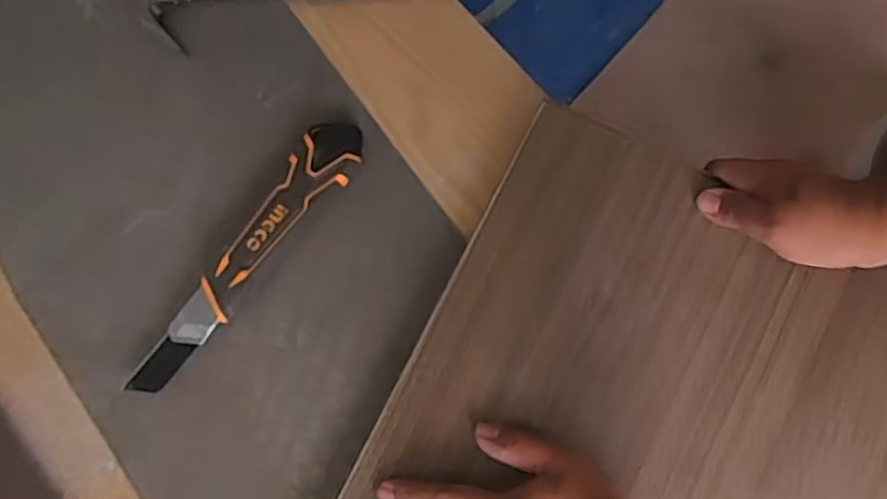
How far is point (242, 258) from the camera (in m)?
0.524
